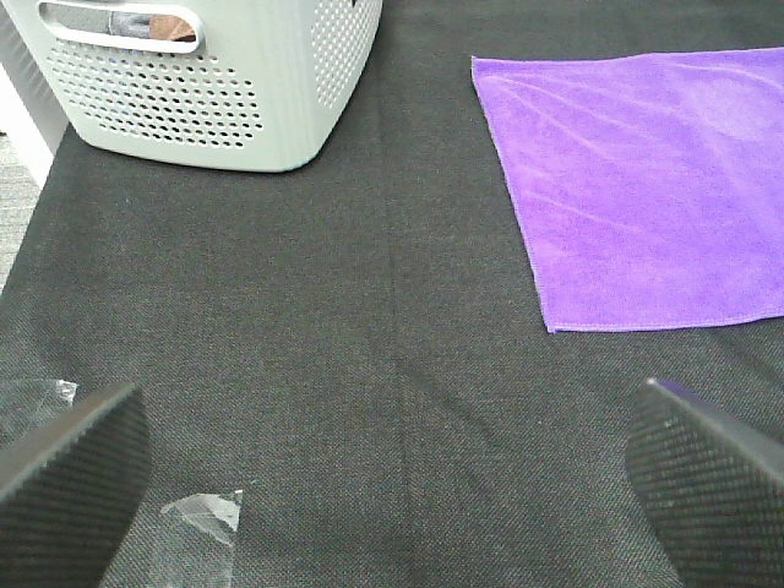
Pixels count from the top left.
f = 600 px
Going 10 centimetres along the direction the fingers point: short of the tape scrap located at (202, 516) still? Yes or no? yes
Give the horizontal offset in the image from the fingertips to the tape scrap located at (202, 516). It comes to 10.5 centimetres left.
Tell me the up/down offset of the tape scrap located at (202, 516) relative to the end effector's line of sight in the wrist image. 18.6 centimetres down in the tool frame.
